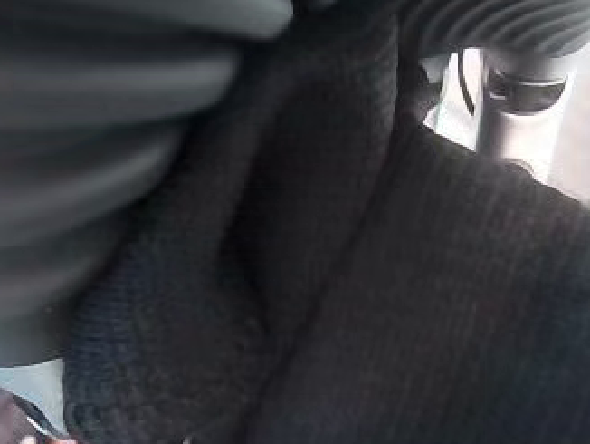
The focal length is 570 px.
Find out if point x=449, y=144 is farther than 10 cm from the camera no
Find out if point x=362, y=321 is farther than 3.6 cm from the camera yes
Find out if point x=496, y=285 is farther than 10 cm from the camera no
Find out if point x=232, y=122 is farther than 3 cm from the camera yes
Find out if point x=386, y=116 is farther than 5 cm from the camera yes
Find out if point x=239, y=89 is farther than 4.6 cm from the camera yes
